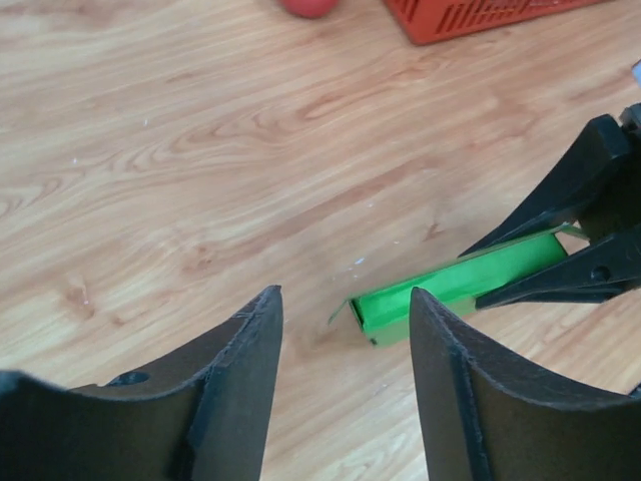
* **the box near (458, 286) distance from viewpoint (centimeters):** 24.4
* **nearer the camera, the spot at (432, 387) or the spot at (479, 133):** spot at (432, 387)
* **the spot at (98, 210) z-depth (centimeters):** 34.5
* **the spot at (424, 76) z distance from camera (centimeters):** 45.0
* **distance from camera to the spot at (638, 66) (centimeters):** 14.5
* **est. distance the spot at (335, 75) to the spot at (638, 66) (centimeters):** 32.0
* **depth reading for the spot at (335, 75) (centimeters):** 43.2
